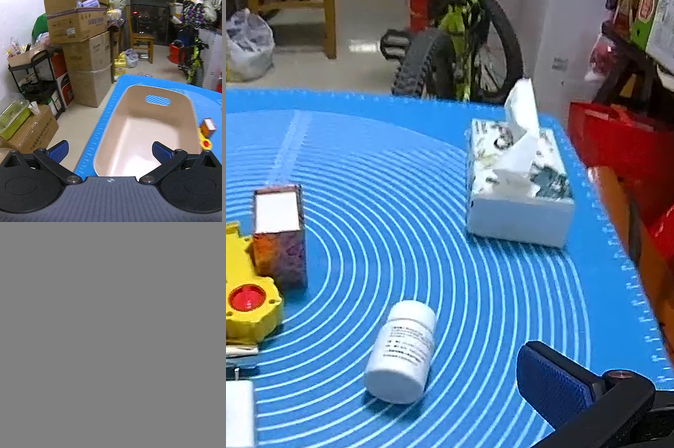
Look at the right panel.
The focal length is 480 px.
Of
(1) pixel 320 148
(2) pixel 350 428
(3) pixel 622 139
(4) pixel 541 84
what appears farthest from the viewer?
(4) pixel 541 84

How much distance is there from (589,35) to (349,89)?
2.867 feet

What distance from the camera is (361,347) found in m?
0.319

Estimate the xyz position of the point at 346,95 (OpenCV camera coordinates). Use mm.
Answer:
(-135, -173, 624)

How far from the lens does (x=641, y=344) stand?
362 millimetres

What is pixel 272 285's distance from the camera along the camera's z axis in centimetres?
31.6

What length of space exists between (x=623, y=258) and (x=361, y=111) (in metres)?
0.360

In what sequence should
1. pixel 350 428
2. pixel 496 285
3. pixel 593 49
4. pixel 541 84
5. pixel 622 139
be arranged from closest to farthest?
1. pixel 350 428
2. pixel 496 285
3. pixel 622 139
4. pixel 593 49
5. pixel 541 84

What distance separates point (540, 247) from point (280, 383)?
0.833 ft

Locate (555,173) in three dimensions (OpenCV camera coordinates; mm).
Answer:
(96, -46, 430)

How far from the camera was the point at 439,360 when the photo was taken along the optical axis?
32.2 centimetres

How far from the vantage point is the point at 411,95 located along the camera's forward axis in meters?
0.686

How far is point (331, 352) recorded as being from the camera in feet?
1.021

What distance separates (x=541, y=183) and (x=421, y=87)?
356 mm

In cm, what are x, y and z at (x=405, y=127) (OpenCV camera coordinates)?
(-5.1, -11.6, 57.0)

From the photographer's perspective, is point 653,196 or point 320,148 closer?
point 320,148

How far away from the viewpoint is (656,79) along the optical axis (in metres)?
0.953

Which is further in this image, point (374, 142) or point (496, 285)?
point (374, 142)

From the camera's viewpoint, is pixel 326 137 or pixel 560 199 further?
pixel 326 137

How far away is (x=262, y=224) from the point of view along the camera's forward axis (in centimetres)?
31.9

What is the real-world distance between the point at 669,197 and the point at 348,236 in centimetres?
89.9

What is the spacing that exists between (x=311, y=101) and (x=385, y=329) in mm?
402

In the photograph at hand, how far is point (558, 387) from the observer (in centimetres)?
11.3
